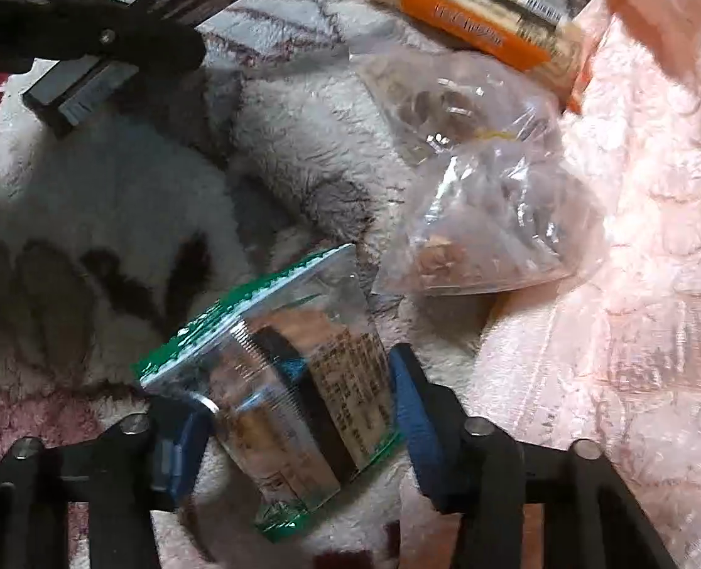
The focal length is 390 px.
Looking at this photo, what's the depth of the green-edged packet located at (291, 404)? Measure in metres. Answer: Roughly 0.091 metres.
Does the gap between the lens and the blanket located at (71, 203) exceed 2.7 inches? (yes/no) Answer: yes
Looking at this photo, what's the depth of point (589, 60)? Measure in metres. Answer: I'd estimate 0.143 metres.
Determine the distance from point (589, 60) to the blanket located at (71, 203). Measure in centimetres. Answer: I'd say 24.7 centimetres.
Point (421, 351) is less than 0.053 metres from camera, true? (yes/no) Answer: no
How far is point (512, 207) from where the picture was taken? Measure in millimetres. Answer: Estimated at 96 millimetres.
